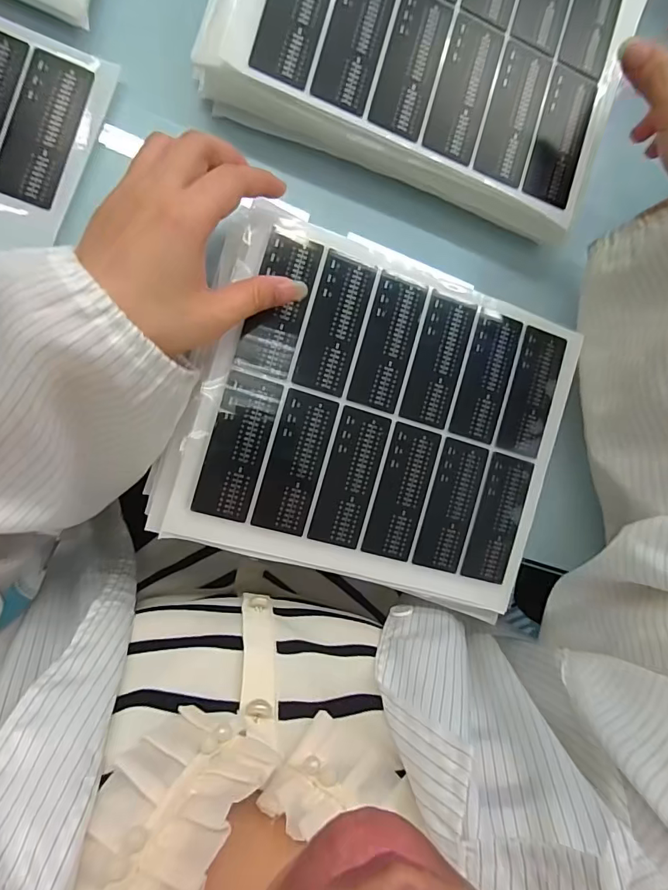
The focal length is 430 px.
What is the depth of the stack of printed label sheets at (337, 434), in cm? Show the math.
Opposite edges: (199, 363), (546, 468)
Real span ≈ 25.0 cm
Span in the image = √((546 − 199)² + (468 − 363)²) = 363 px
Distance = focal length × real span / span in the image = 430 × 25.0 / 363 = 29.6 cm
